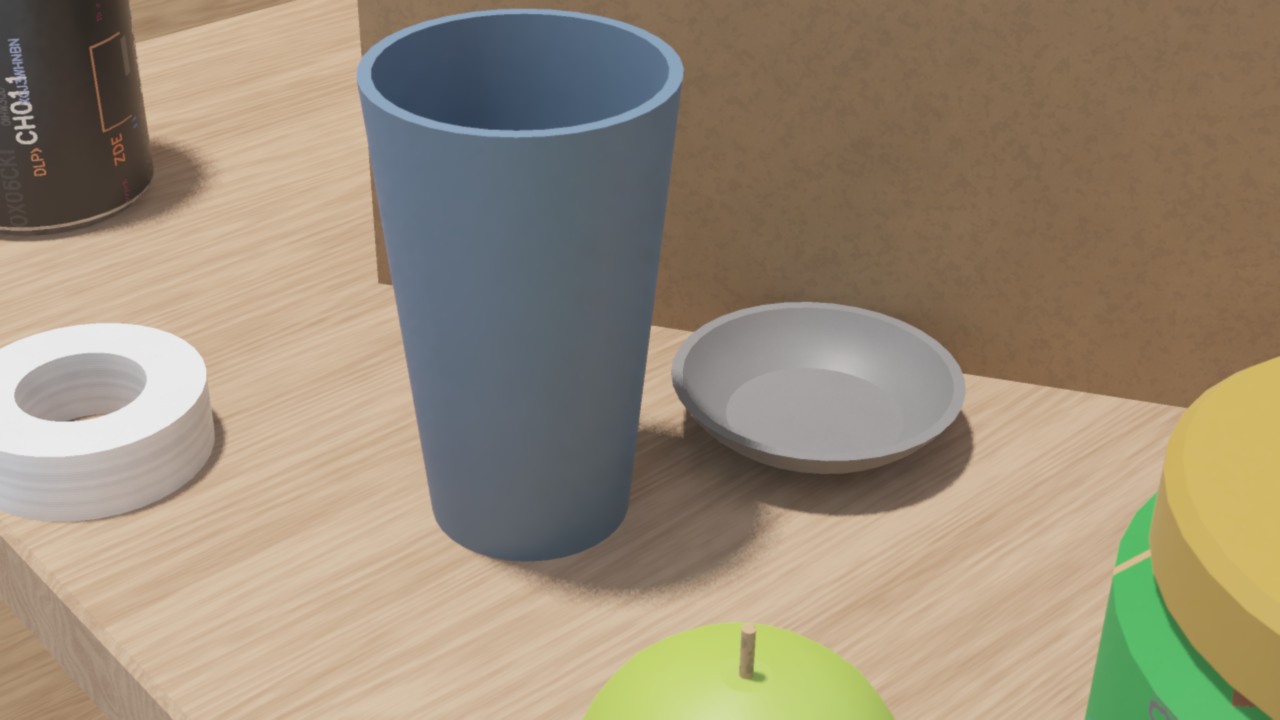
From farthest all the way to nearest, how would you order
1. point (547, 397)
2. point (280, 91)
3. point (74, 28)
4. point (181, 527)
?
point (280, 91)
point (74, 28)
point (181, 527)
point (547, 397)

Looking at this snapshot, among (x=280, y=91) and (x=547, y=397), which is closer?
(x=547, y=397)

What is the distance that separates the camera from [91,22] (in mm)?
523

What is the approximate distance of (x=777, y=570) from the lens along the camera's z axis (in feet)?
1.361

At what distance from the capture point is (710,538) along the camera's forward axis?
425 mm

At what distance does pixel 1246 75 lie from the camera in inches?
16.76

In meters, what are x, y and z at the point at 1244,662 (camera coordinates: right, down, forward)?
(0.069, 0.035, 0.204)

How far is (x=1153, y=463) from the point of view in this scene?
17.86 inches

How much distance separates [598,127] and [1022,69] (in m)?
0.138

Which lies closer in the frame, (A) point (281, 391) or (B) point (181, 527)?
(B) point (181, 527)

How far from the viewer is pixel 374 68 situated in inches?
14.90

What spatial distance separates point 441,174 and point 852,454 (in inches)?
5.10

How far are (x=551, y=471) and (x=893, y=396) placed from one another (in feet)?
0.369

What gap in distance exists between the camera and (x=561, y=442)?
0.396m

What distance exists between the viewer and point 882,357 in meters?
0.478

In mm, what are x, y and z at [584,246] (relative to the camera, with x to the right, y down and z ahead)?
(-11, -23, 367)

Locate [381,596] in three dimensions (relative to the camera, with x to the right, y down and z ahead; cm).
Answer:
(-5.9, 5.4, 40.5)

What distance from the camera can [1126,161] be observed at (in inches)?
17.51

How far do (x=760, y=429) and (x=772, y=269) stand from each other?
53 mm

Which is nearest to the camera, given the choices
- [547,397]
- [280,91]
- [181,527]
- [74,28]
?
[547,397]

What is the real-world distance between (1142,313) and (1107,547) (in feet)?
0.239

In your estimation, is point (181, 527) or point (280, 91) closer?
point (181, 527)

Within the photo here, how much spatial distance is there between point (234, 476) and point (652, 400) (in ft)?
0.363
